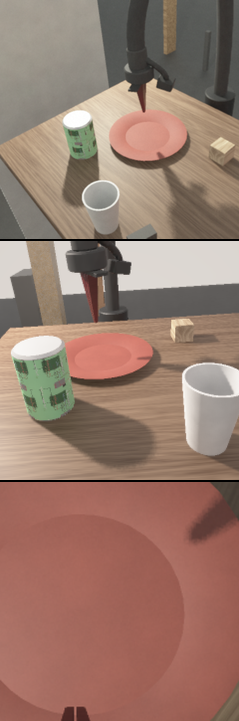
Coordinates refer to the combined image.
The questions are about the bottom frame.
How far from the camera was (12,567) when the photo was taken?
0.506ft

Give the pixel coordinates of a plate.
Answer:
(79, 597)

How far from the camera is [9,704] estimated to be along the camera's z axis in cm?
16.9

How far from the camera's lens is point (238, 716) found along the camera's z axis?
20.3 centimetres

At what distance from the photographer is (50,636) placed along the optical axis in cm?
16.6

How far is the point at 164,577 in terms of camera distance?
0.168m

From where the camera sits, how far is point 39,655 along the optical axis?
0.549 feet

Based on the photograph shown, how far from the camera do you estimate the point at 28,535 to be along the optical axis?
152mm
